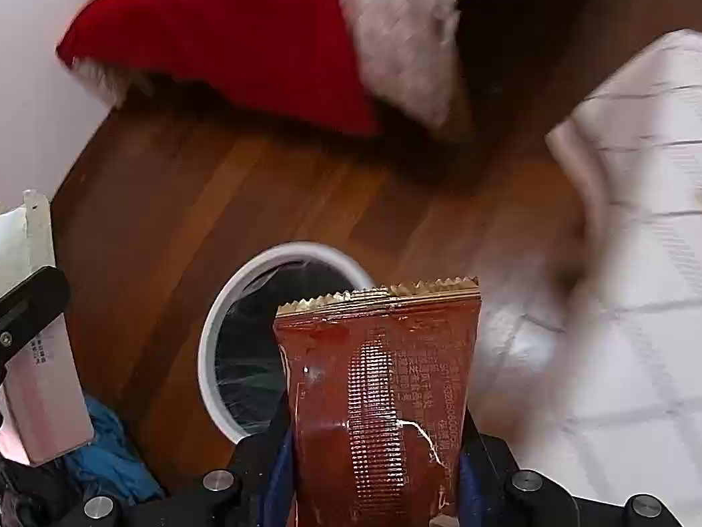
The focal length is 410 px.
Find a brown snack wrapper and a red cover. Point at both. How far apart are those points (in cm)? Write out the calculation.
Brown snack wrapper: pixel (376, 363), depth ≈ 9.7 cm
Red cover: pixel (261, 31), depth ≈ 62.5 cm
Gap across the image ≈ 54.1 cm
Depth gap = 62.5 - 9.7 = 52.8 cm
Straight-line distance = √(gap across the image² + depth gap²) = √(54.1² + 52.8²) = 75.6 cm
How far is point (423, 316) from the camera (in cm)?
9.8
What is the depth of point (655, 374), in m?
0.178
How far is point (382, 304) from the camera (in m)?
0.098
